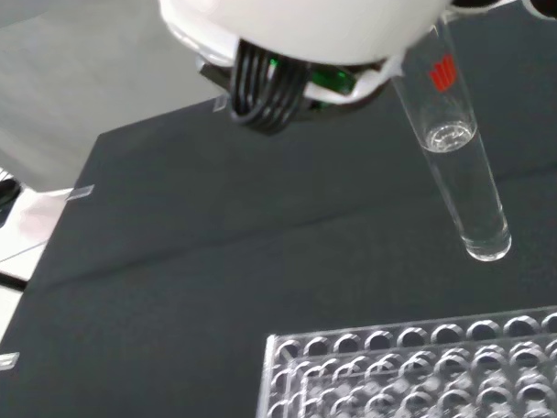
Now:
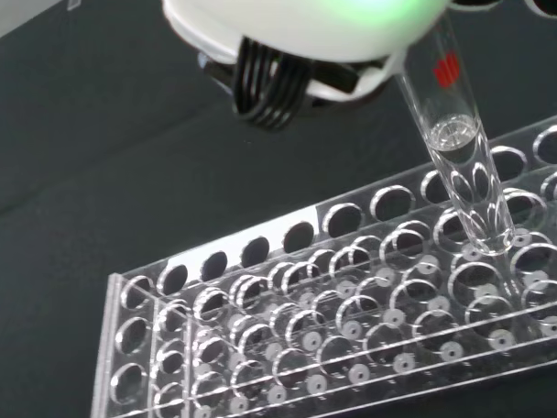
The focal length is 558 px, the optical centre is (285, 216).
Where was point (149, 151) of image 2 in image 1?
[279, 241]
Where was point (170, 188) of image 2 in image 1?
[294, 274]
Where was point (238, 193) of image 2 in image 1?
[350, 292]
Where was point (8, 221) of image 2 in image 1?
[156, 269]
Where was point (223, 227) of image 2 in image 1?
[335, 315]
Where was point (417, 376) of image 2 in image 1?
out of view
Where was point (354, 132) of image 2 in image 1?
[447, 267]
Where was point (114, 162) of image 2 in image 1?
[249, 243]
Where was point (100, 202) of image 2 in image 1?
[235, 272]
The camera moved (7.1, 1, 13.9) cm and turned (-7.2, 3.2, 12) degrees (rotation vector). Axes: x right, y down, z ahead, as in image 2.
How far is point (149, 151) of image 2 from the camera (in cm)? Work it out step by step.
Same point in image 1: (279, 241)
Lens distortion: small
With the camera's turn undone = (279, 241) rotated by (7.2, -3.2, -12) degrees = (246, 175)
Shift in x = 246 - 149 = 97 px
Pixels from centre = 246 - 285 = -39 px
Depth = (focal length * move right - pixels from centre * move ahead) / shift = (558 * 7.1 - (-39) * 13.9) / 97 = (3961.8 - (-542.1)) / 97 = 4503.9 / 97 = 46.4 cm
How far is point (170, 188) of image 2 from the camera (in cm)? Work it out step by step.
Same point in image 1: (294, 274)
Lens distortion: small
With the camera's turn undone = (294, 274) rotated by (7.2, -3.2, -12) degrees = (268, 204)
Shift in x = 268 - 170 = 98 px
Pixels from centre = 268 - 285 = -17 px
Depth = (focal length * move right - pixels from centre * move ahead) / shift = (558 * 7.1 - (-17) * 13.9) / 98 = (3961.8 - (-236.3)) / 98 = 4198.1 / 98 = 42.8 cm
